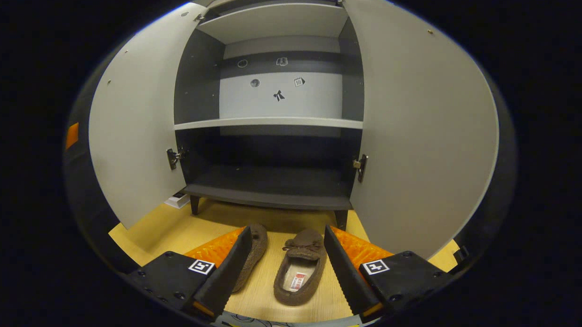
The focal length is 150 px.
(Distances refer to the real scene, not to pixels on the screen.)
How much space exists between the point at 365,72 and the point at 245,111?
45.7 cm

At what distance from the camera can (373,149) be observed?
22.7 centimetres

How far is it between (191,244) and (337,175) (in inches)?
18.81

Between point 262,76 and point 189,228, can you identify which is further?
point 262,76

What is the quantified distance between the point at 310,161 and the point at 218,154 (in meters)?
0.360

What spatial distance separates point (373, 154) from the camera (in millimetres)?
226

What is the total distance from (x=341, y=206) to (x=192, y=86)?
56.3 centimetres

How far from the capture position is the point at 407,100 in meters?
0.124

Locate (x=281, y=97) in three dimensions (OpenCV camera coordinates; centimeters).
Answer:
(-3.5, -28.0, 51.0)

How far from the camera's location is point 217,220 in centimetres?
36.9

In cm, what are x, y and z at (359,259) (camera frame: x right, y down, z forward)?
(4.7, 7.4, 7.5)

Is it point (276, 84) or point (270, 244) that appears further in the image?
point (276, 84)

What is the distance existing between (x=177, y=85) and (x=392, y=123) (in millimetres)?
488

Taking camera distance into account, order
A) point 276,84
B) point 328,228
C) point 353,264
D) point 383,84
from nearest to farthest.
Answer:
point 353,264 < point 328,228 < point 383,84 < point 276,84

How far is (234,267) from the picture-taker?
0.258 ft

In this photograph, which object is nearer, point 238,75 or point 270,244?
point 270,244

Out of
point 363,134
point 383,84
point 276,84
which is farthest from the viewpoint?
point 276,84

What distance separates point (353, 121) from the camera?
0.847 feet

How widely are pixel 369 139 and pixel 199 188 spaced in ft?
1.357

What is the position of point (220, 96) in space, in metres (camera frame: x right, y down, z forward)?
(-0.289, -0.314, 0.516)

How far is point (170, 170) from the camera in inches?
11.20

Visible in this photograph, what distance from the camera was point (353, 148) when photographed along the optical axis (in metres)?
0.322

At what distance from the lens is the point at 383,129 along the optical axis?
0.632 ft
